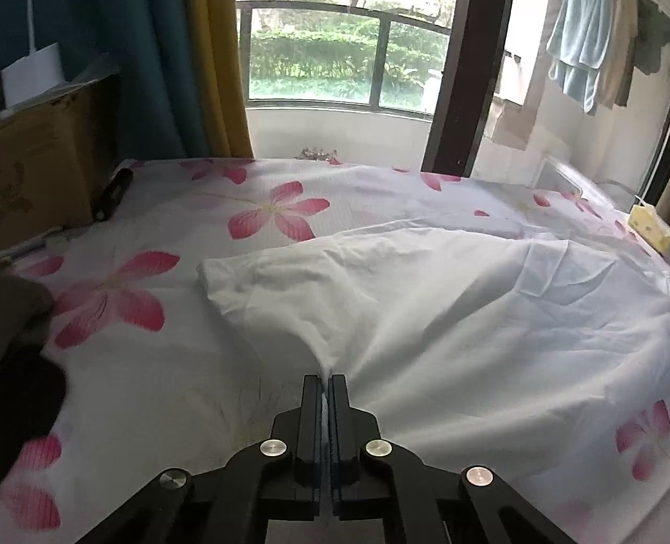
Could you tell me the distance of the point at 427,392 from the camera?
149 mm

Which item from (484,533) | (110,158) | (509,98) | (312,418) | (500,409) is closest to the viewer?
(484,533)

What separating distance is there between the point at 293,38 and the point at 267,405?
71.63 inches

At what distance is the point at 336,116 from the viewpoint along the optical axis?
1647mm

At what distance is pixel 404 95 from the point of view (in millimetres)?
1727

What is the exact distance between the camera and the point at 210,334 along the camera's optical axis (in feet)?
0.591

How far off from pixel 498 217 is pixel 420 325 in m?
0.258

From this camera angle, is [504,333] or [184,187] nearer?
[504,333]

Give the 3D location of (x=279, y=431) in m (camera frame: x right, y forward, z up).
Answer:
(-0.016, 0.084, -0.045)

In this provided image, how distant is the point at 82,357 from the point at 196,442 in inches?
3.71

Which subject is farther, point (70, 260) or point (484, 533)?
point (70, 260)

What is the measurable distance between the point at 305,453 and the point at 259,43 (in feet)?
6.072

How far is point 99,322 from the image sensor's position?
17.0 cm

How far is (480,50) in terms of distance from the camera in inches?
14.41

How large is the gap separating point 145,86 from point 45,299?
24.0 cm

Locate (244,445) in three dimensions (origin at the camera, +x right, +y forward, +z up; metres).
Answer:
(-0.042, 0.132, -0.080)

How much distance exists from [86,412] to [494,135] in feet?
7.288

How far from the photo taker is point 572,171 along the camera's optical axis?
5.388 feet

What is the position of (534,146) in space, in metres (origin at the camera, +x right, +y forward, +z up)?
(1.370, 1.824, 0.891)

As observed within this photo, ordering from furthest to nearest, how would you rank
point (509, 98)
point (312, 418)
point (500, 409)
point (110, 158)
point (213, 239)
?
point (509, 98)
point (110, 158)
point (213, 239)
point (500, 409)
point (312, 418)

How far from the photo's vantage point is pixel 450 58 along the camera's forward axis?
39.0 centimetres

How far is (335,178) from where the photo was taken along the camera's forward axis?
363 mm

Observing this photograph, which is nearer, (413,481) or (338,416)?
(413,481)
